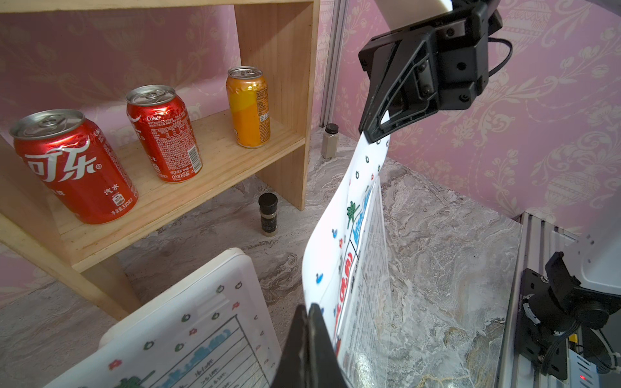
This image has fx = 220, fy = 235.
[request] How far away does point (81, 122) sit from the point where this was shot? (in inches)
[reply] 8.5 inches
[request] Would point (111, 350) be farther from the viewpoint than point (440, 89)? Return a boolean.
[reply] false
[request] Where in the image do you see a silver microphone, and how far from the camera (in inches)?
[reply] not visible
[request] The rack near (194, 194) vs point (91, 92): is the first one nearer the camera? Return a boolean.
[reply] true
